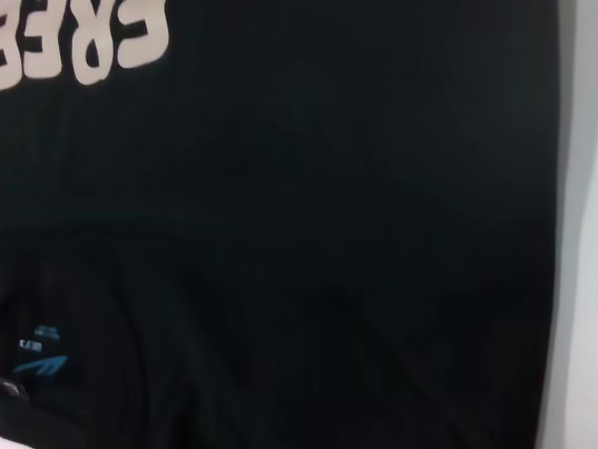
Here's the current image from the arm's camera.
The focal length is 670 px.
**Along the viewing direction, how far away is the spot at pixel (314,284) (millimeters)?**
I'd estimate 245 mm.

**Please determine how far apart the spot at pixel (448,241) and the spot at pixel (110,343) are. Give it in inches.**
It comes to 6.7 in.

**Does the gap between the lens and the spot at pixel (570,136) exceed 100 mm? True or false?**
true

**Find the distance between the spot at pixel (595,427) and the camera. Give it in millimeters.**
About 188 mm from the camera.

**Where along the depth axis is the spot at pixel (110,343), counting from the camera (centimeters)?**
It's about 30.8 cm away.

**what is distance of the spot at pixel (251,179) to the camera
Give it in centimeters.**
About 26.6 cm from the camera.

